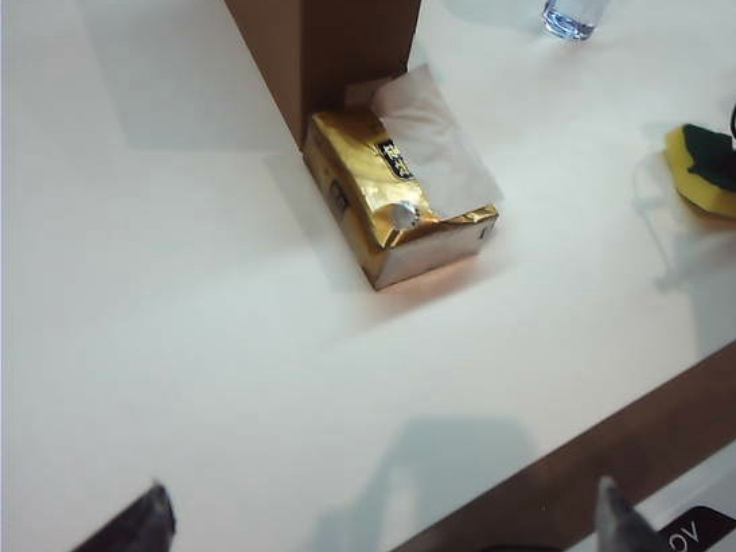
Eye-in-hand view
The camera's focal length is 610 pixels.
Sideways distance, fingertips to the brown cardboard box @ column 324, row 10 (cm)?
7.2 centimeters to the left to line up with the brown cardboard box @ column 324, row 10.
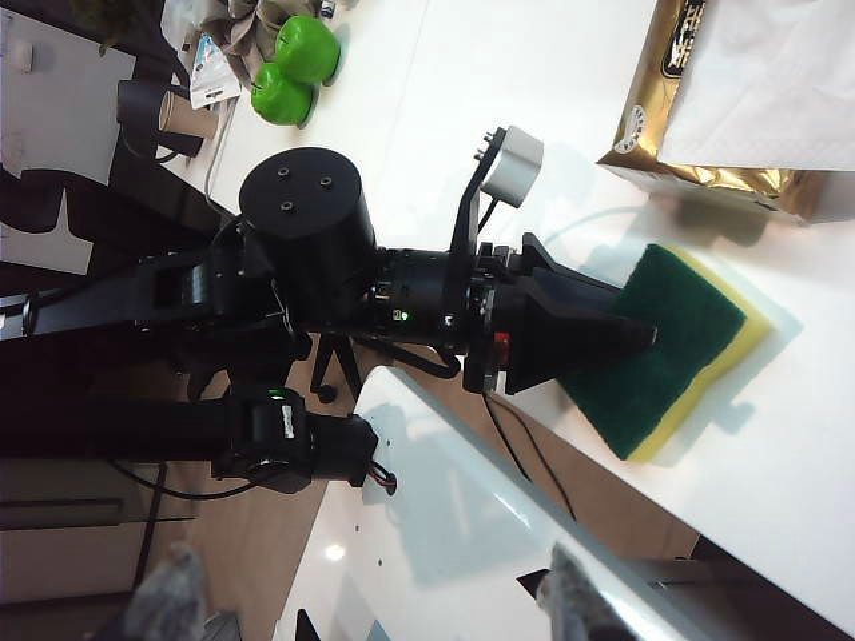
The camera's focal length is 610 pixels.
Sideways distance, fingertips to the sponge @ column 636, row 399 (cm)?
11.3 centimeters to the right to line up with the sponge @ column 636, row 399.
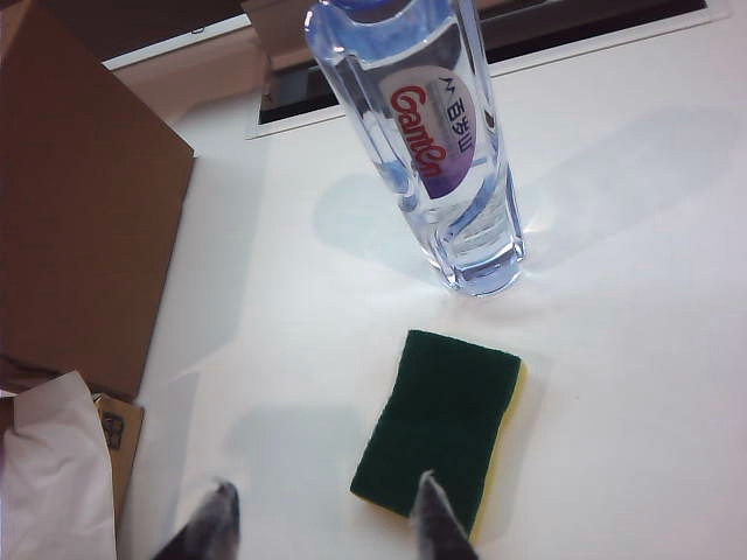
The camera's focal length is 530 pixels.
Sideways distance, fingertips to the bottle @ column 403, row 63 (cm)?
1.4 centimeters to the right to line up with the bottle @ column 403, row 63.
